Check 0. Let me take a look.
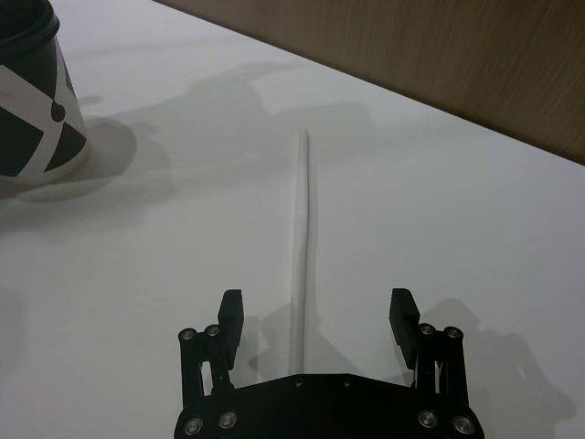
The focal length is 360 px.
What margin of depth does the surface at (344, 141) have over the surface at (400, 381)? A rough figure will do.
110 millimetres more distance.

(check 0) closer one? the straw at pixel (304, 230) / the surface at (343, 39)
Closer: the straw at pixel (304, 230)

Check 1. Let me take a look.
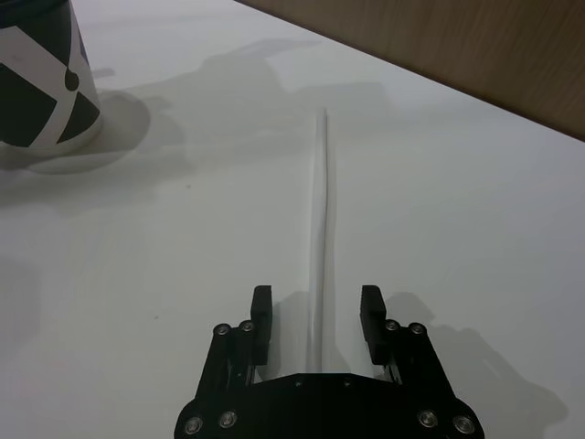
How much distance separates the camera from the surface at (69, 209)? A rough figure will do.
216 millimetres from the camera.

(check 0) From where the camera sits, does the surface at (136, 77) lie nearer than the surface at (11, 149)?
No.

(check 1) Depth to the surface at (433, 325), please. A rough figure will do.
Its depth is about 191 millimetres.

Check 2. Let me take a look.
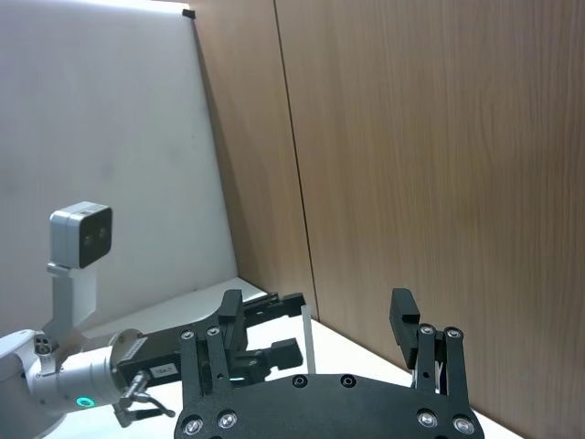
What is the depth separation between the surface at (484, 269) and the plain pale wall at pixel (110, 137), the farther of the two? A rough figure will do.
Around 406 millimetres, I think.

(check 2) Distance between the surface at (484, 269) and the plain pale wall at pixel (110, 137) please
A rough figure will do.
Roughly 773 millimetres in a straight line.

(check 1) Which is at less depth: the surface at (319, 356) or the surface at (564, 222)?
It's the surface at (319, 356).

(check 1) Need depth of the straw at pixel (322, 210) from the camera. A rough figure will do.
I'd estimate 228 millimetres.

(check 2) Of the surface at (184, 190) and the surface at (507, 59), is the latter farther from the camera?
No.

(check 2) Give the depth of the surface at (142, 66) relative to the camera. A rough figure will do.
It's roughly 807 millimetres from the lens.

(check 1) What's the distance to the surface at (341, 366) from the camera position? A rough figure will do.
173 millimetres, roughly.

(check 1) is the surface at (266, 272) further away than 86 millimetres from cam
Yes.

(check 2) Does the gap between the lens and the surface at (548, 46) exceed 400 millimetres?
No.

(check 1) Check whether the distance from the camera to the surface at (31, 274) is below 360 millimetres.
Yes.

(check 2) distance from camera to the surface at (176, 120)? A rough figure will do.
It's 864 millimetres away.

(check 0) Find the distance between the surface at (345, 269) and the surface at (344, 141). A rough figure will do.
Approximately 119 millimetres.

